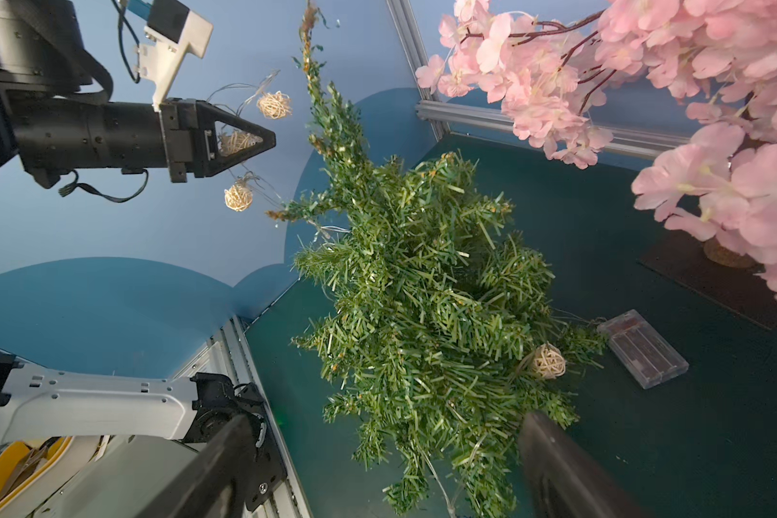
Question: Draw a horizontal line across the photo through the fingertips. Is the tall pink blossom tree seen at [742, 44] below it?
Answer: no

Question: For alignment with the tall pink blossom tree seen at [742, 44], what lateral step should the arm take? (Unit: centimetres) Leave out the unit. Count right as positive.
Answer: 23.7

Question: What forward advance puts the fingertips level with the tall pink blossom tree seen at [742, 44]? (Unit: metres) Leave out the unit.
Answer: 0.186

